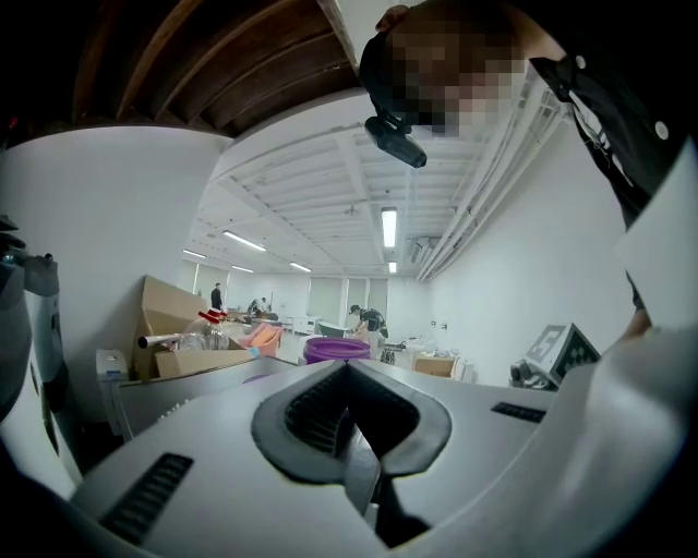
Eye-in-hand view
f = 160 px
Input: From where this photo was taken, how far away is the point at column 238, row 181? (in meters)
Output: 1.832m or so.
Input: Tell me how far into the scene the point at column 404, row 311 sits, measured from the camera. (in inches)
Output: Depth: 185.2in.
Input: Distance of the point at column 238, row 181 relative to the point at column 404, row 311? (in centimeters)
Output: Looks like 489.6cm.
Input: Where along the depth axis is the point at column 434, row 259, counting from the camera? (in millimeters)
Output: Its depth is about 3374mm.
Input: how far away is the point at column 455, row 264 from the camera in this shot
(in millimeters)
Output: The depth is 3017mm.
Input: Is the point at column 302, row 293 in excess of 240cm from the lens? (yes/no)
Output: Yes
